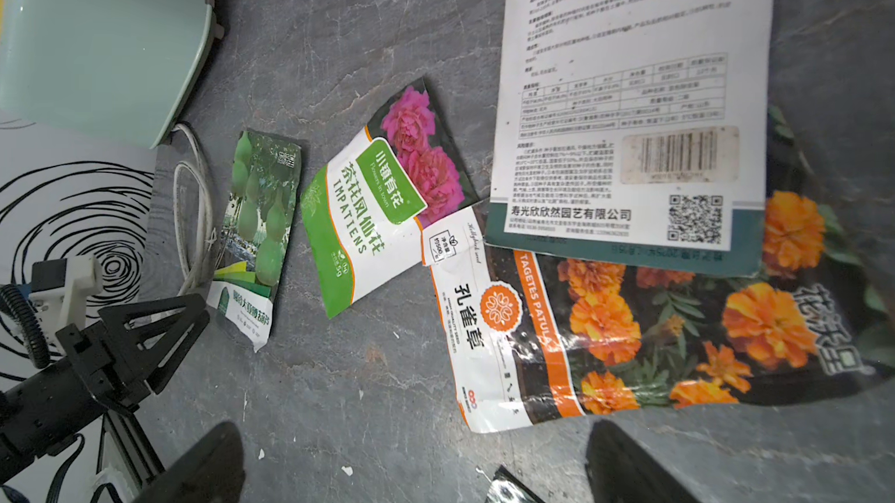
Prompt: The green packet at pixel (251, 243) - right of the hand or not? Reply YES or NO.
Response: NO

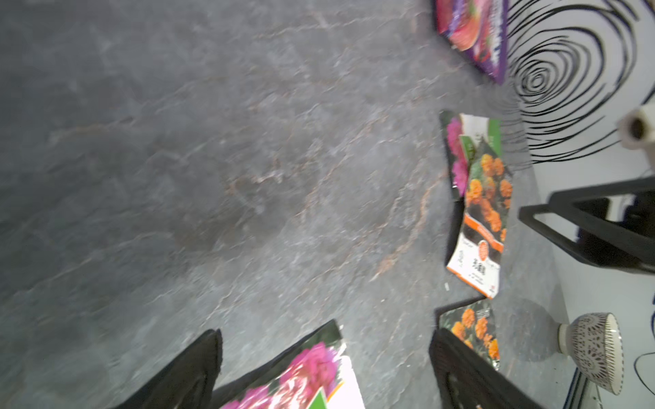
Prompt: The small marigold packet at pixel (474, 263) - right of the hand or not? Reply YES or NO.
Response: YES

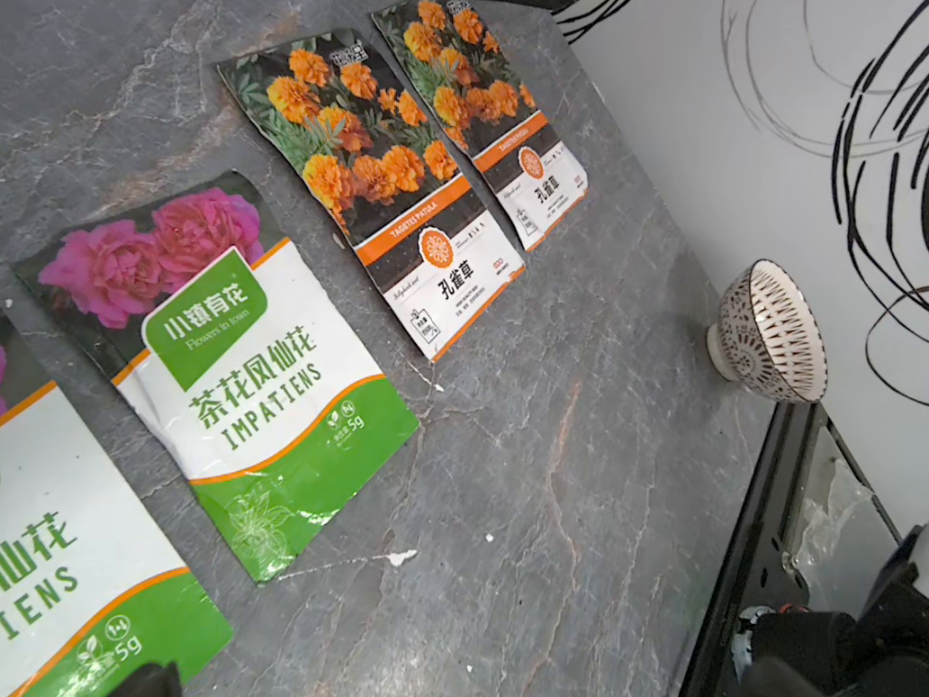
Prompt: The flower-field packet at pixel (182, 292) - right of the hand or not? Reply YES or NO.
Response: NO

